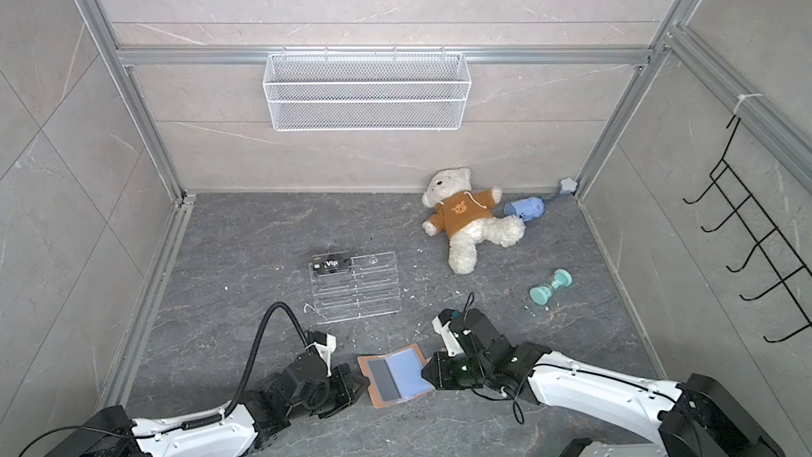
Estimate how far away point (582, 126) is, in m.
1.111
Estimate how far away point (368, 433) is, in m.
0.821
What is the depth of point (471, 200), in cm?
109.1
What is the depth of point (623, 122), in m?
1.061
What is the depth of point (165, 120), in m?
1.088
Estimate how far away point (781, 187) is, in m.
0.685
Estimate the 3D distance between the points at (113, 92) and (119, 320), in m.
0.531
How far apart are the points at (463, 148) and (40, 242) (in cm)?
98.2
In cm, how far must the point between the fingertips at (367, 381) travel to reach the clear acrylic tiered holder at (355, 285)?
22.0
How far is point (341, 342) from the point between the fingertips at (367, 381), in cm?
13.1
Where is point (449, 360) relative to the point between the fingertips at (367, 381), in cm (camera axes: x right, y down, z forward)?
15.0, -5.6, -5.2
